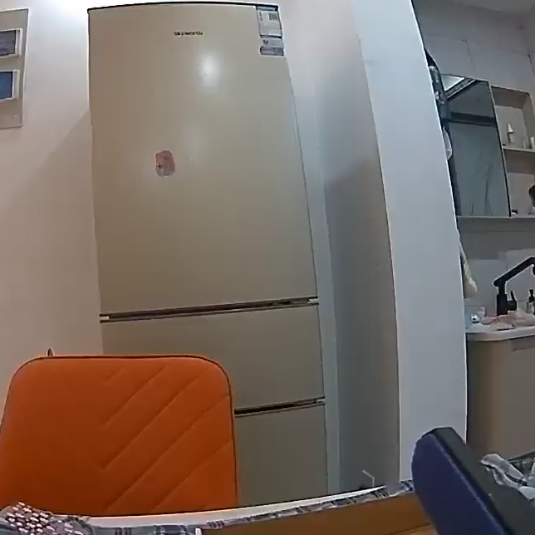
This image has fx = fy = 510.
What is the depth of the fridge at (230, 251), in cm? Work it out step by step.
Actual size ≈ 51.4 cm
Opposite edges: (98, 260), (311, 247)
Apparent size = √((311 - 98)² + (260 - 247)²) = 213 px
Depth = focal length · actual size / apparent size = 510 · 51.4 / 213 = 123.1 cm
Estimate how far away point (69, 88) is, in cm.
170.5
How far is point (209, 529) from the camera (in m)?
0.401
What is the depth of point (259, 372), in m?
1.187
